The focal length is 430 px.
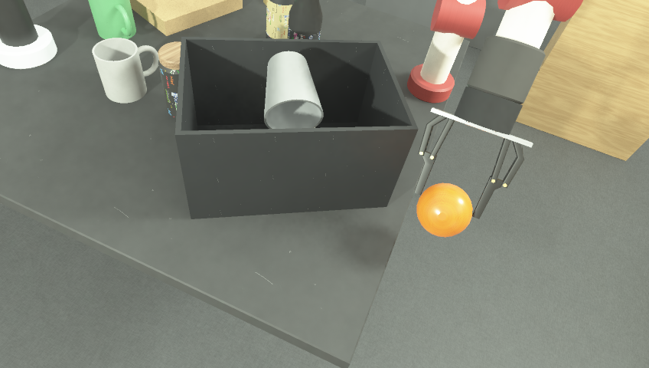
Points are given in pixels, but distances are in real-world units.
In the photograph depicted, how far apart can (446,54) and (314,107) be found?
331 mm

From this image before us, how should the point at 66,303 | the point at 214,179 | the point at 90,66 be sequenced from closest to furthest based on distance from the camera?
the point at 214,179
the point at 90,66
the point at 66,303

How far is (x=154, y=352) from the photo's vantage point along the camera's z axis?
3.616 ft

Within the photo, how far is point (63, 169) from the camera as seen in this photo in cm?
65.0

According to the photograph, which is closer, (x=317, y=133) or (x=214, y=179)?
(x=317, y=133)

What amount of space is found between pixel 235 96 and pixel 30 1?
191.4 centimetres

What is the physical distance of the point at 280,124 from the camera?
2.047 ft

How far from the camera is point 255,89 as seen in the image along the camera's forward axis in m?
0.70

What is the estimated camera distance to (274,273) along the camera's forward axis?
1.922 ft

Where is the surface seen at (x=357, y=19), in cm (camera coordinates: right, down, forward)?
(7.9, -39.8, 104.1)

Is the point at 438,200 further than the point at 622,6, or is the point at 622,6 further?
the point at 622,6

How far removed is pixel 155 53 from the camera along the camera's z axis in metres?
0.76

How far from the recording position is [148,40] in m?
0.88

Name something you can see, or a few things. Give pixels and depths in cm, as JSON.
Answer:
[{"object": "mug", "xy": [113, 18], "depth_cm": 82.9}, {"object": "cup", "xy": [288, 87], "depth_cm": 56.8}]

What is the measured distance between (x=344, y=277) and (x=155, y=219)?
0.28m

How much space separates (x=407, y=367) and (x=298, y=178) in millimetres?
804

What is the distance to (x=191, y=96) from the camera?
65.9cm

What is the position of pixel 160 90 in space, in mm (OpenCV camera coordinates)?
(-301, -171, 788)
